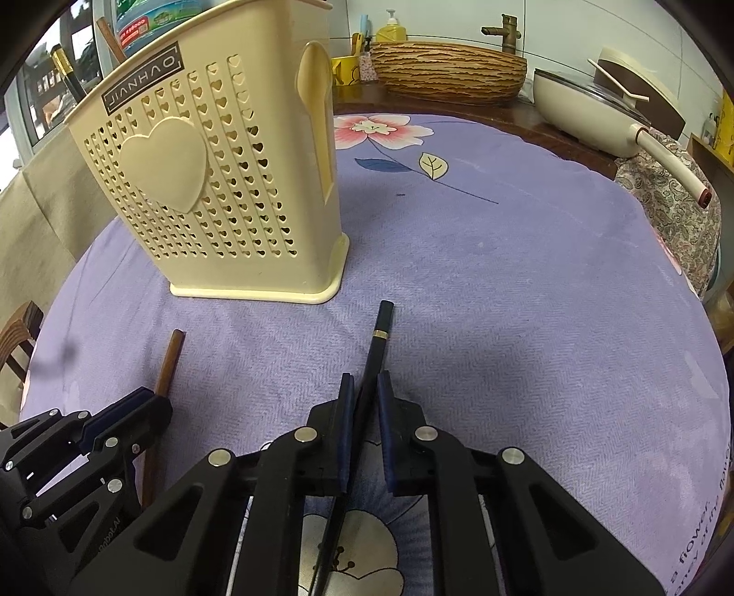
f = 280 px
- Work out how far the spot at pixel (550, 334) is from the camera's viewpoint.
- 13.2 cm, roughly.
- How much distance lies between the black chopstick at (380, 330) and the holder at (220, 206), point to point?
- roughly 9.9 cm
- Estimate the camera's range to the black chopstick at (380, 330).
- Maybe 14.2 cm.
